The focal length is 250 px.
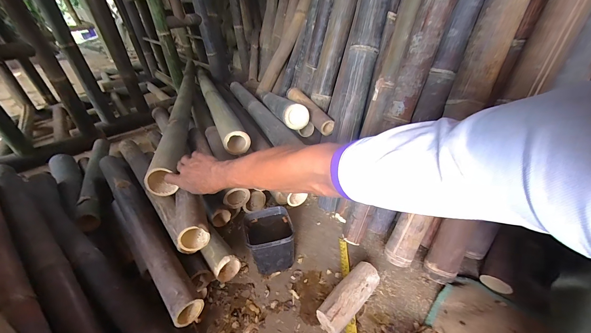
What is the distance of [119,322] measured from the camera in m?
0.46

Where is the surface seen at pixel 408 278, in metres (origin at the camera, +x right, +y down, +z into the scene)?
(0.262, 0.259, 0.576)

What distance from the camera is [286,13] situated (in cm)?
150.2

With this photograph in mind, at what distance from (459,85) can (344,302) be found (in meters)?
0.47

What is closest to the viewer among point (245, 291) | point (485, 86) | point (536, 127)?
point (536, 127)

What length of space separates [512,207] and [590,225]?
0.04 metres

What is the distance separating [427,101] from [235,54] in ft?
6.22

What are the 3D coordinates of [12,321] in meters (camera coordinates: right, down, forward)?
(-0.453, 0.248, 0.398)

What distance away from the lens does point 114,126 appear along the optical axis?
1.27 m

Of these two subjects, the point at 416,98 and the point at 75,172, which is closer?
the point at 416,98

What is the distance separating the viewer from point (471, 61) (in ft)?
1.50

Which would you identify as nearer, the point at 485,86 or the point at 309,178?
the point at 309,178

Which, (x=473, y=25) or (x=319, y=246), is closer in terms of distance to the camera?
(x=473, y=25)

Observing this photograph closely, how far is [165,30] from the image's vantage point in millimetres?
1331

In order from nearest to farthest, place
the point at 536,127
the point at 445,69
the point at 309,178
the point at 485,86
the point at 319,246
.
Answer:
the point at 536,127 → the point at 309,178 → the point at 485,86 → the point at 445,69 → the point at 319,246

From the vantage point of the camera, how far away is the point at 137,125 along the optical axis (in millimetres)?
1355

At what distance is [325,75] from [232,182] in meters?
0.52

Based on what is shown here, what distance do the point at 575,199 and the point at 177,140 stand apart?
0.76 metres

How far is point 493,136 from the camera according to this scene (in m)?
0.17

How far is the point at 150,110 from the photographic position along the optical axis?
54.57 inches

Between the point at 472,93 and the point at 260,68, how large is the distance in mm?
1495

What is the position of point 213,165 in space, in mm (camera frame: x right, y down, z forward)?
(-157, -3, 478)

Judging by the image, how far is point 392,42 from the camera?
55.0 cm
